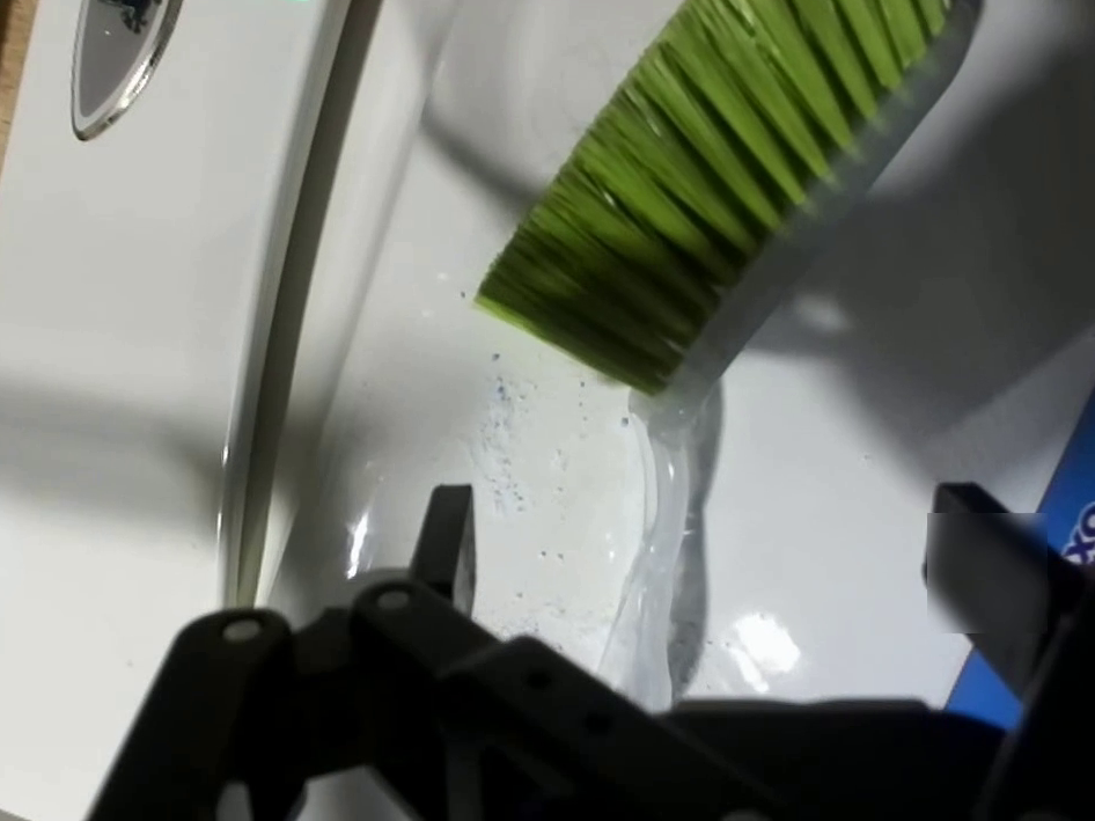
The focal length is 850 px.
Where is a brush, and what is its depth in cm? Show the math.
Position in the image: (750, 122)
Edge pixels: (625, 77), (822, 223)
Apparent size = √((822 - 625)² + (223 - 77)²) = 245 px
Real size ≈ 5.6 cm
Depth = focal length · real size / apparent size = 850 · 5.6 / 245 = 19.4 cm
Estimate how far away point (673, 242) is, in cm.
19.9
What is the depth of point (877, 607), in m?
0.264
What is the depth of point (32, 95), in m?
0.256
